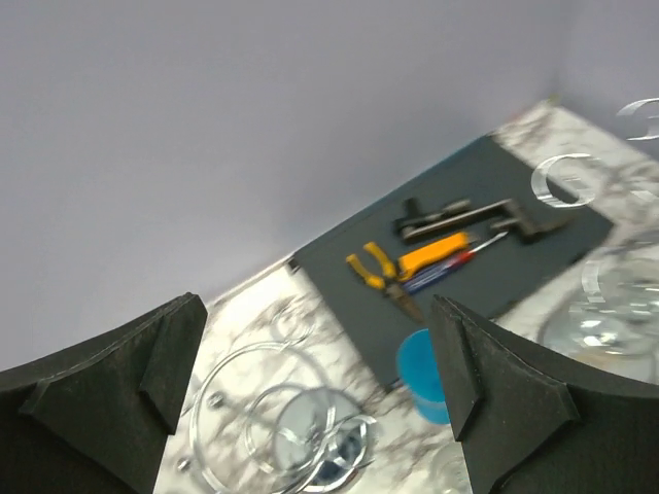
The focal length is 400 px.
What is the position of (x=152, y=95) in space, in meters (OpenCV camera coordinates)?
(-0.213, -0.186, 0.475)

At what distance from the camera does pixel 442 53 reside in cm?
64.4

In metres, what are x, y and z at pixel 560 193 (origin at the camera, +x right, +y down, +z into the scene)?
(0.381, -0.097, 0.670)

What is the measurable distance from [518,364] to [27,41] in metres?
0.505

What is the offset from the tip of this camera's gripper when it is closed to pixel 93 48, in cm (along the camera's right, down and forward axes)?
(-24.3, -23.0, 26.6)

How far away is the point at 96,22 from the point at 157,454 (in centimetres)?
45.1

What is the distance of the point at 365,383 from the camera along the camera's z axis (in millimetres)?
621

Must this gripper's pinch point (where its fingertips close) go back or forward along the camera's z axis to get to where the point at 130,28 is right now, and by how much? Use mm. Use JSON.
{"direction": "forward", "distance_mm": 269}

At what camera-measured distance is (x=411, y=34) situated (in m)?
0.592

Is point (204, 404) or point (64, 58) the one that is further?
point (204, 404)

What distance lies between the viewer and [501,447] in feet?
0.281

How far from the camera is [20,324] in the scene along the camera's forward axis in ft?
1.952

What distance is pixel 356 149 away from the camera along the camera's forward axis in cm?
69.2

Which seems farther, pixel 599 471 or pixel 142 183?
pixel 142 183

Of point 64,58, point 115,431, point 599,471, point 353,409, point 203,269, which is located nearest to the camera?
point 599,471

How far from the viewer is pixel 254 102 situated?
0.545 m

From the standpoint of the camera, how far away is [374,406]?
60.0 cm

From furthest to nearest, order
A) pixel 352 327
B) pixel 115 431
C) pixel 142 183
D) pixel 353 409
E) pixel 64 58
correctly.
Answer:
pixel 352 327 > pixel 353 409 > pixel 142 183 > pixel 64 58 > pixel 115 431

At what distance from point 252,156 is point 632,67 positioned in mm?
673

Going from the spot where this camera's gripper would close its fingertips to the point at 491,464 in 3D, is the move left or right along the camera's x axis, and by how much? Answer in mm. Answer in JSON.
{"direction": "right", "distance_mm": 43}

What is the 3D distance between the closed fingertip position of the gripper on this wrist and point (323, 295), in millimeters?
526

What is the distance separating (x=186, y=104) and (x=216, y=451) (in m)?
0.505

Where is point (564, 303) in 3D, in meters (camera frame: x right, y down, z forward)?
(0.357, 0.078, 0.616)

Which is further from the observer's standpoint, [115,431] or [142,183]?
[142,183]

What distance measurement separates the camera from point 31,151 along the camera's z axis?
45.0 centimetres

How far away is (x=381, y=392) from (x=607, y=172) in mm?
566

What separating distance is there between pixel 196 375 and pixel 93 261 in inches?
10.05
